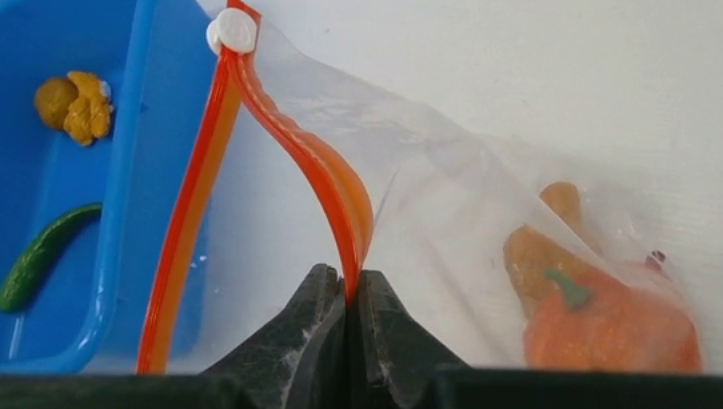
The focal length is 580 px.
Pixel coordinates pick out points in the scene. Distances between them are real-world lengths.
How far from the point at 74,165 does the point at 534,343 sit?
1.719 feet

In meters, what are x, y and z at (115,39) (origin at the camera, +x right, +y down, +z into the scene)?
(-0.263, -0.177, 0.612)

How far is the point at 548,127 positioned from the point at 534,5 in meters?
0.105

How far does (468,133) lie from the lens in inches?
16.35

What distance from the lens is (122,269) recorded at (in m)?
0.374

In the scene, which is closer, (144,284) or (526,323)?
(526,323)

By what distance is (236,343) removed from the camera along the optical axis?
1.457ft

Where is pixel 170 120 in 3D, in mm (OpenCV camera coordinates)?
(-153, -67, 460)

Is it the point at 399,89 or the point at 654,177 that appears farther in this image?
the point at 399,89

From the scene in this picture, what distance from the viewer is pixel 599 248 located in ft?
1.135

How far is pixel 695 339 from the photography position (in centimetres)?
30.5

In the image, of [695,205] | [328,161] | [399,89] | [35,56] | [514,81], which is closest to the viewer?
[328,161]

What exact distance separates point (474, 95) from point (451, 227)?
10.1 cm

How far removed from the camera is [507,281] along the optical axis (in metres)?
0.372

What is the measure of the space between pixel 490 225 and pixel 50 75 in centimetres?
53.4

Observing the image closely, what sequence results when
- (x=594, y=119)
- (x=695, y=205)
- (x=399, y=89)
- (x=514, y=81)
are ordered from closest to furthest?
1. (x=695, y=205)
2. (x=594, y=119)
3. (x=514, y=81)
4. (x=399, y=89)

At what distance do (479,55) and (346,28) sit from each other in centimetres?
13.5

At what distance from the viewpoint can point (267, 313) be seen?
440 mm

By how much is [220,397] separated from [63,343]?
57.3 cm

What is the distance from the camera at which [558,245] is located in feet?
1.180

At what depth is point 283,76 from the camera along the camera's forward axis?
523mm

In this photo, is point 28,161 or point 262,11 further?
point 28,161

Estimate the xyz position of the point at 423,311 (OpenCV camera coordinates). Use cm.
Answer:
(4.1, 7.1, 38.4)
